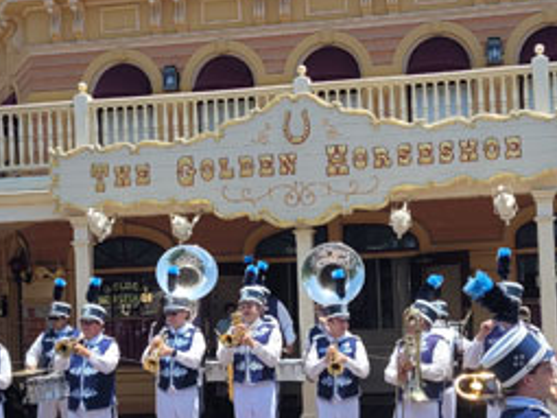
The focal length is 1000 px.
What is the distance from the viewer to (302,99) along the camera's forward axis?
43.2 feet

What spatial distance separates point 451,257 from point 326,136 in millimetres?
4415

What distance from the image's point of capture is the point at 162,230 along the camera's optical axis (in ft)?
56.3

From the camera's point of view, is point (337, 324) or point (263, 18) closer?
point (337, 324)

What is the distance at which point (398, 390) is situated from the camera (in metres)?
9.17

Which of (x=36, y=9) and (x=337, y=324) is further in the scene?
(x=36, y=9)

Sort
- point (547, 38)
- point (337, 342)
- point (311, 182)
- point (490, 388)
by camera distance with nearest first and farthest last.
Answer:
point (490, 388) → point (337, 342) → point (311, 182) → point (547, 38)

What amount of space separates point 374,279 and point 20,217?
20.2 ft

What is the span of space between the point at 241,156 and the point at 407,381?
5.22m

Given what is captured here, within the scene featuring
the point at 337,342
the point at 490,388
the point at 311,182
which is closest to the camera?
the point at 490,388

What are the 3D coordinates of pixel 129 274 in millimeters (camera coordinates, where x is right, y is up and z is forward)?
(-2546, -1130, 17254)

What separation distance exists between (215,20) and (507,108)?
6126 mm

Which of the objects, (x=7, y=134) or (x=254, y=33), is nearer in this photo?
(x=7, y=134)

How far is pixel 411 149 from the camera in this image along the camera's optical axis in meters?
13.0

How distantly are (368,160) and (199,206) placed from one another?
2.34 m

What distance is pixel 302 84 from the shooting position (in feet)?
43.6

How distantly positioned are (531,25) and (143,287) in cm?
777

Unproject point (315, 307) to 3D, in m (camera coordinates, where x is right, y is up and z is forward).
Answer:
(0.51, -1.34, 13.64)

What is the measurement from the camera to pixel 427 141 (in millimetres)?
12971

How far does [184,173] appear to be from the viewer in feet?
44.2

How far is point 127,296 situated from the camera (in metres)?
17.2

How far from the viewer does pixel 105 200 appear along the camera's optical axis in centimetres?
1364

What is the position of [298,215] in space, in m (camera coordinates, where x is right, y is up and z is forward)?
(0.26, -0.09, 13.11)
